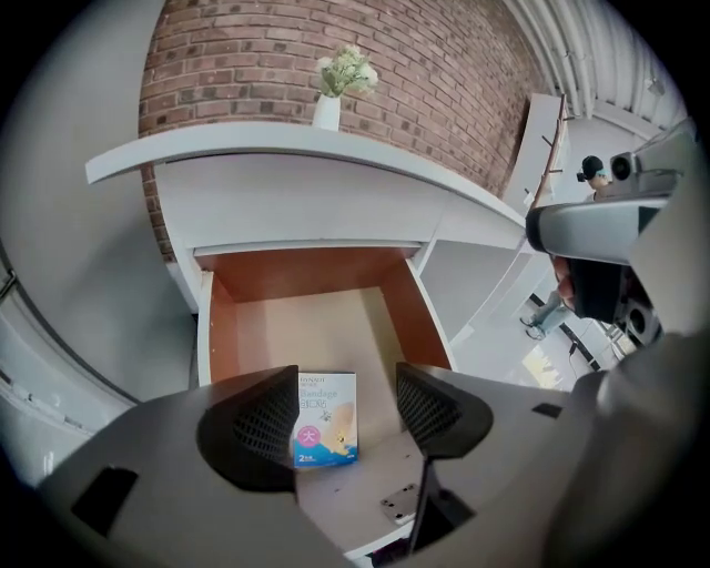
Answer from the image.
How far off is the small white-and-blue bandage box at column 327, row 417 from whoever took this picture? A rough figure will do. Spell it out.
Twenty centimetres
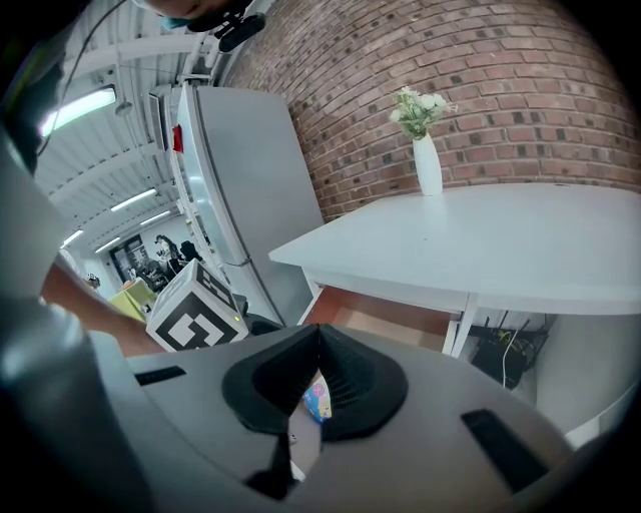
How far off is the tall grey cabinet at column 235, row 180 from whoever took this picture? A rough figure will do. Spell it out.
Fifty-three centimetres
